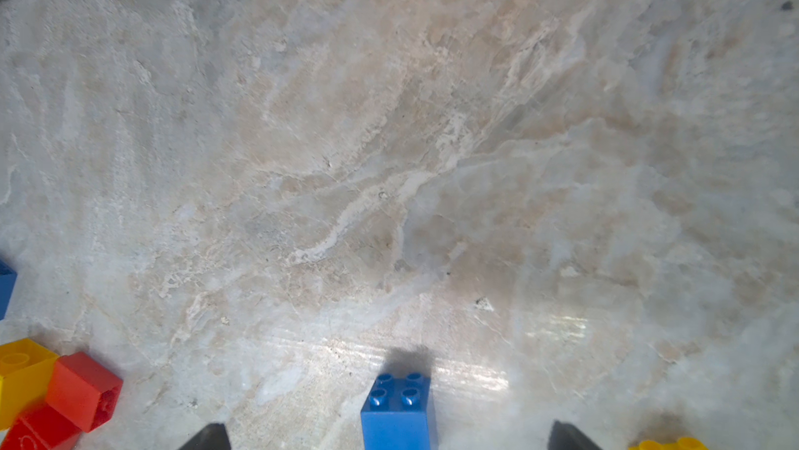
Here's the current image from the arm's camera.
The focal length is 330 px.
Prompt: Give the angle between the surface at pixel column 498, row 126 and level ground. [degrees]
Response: 0

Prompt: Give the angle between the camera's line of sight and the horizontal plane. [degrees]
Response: 80

